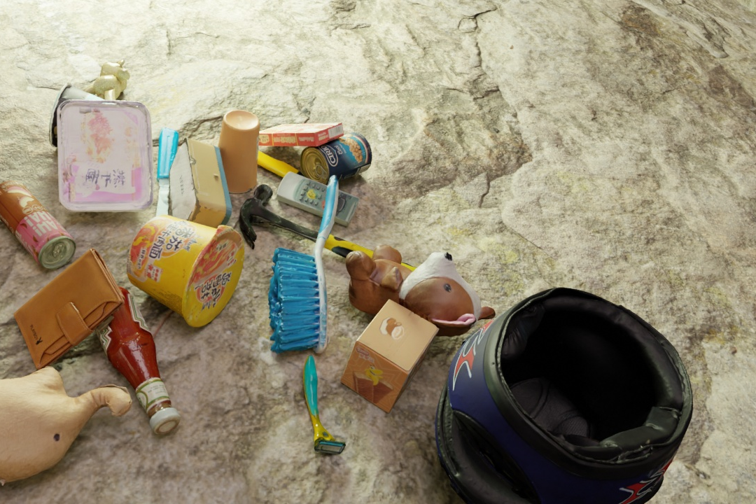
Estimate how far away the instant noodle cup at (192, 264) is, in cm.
86.7
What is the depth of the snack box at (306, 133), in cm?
114.2
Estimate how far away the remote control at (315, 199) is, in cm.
108.6
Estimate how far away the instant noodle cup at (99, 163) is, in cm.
98.9
